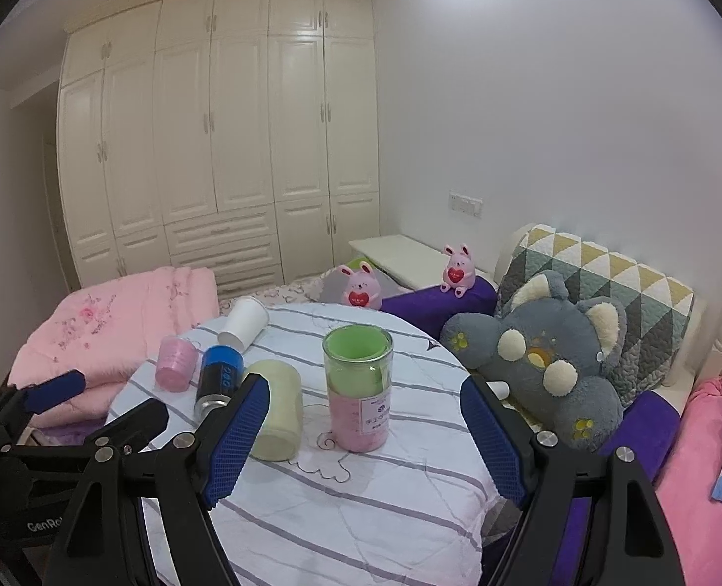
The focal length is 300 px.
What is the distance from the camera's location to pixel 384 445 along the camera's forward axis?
0.315m

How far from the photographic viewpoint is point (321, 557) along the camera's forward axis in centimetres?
19.0

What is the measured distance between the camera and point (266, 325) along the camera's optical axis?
1.761 ft

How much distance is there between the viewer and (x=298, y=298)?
5.317ft

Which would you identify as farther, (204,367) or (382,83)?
(382,83)

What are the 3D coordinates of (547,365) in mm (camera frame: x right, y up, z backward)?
(482, -183, -665)

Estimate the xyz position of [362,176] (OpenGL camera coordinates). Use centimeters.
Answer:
(1.0, 86.6, -216.4)

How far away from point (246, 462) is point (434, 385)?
0.265 meters

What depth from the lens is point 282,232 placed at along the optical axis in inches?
81.81

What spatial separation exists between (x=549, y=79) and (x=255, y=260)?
2.027 metres

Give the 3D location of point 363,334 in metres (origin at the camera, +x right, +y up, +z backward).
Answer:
(0.003, -0.042, -0.307)

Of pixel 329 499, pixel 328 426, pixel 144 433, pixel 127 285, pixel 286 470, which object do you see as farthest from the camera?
pixel 127 285

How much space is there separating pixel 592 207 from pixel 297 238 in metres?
1.836

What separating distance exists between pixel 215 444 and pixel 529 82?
1384mm

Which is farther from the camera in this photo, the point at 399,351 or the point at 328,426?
the point at 399,351

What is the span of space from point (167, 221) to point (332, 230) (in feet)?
3.935

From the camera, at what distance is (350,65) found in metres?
1.766

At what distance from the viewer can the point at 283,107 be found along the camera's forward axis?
173.6cm

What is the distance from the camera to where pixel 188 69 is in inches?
53.11

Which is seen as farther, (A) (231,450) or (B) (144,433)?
(B) (144,433)

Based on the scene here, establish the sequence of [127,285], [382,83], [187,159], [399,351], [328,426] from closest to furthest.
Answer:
[328,426]
[399,351]
[127,285]
[187,159]
[382,83]

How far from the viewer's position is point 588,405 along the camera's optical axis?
52.0 cm

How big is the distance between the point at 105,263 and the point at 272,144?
144.6 cm
